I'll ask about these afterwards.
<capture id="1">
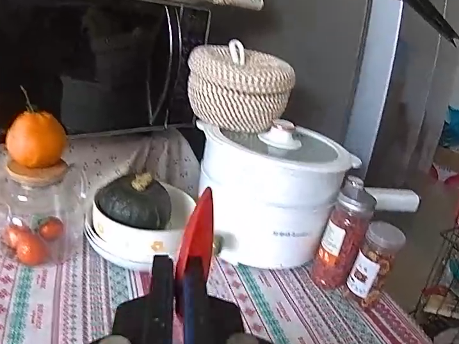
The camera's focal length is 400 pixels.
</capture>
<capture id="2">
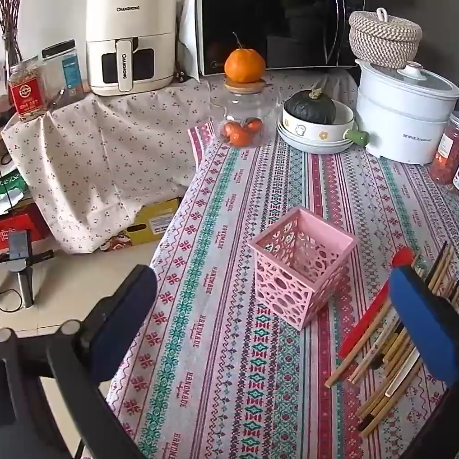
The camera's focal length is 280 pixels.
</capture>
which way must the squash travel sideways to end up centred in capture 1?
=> right
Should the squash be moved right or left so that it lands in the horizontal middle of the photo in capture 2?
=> left
